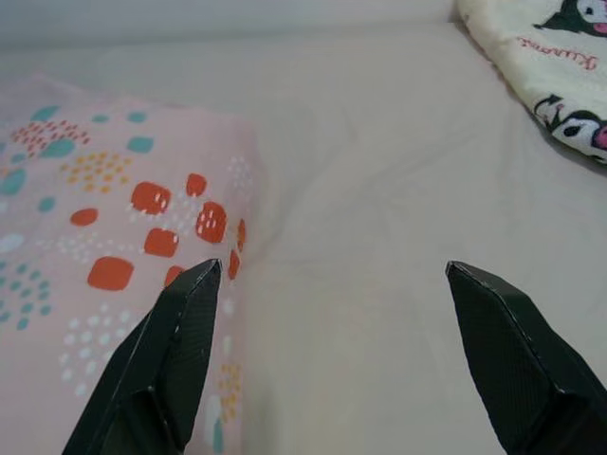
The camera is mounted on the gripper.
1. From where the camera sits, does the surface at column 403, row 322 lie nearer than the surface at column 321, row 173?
yep
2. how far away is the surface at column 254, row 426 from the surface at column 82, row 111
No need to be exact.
370 mm
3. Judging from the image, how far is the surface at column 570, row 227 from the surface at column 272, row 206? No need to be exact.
432 mm
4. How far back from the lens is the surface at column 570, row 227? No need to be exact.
551 mm
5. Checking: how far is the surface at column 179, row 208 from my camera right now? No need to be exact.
356 mm
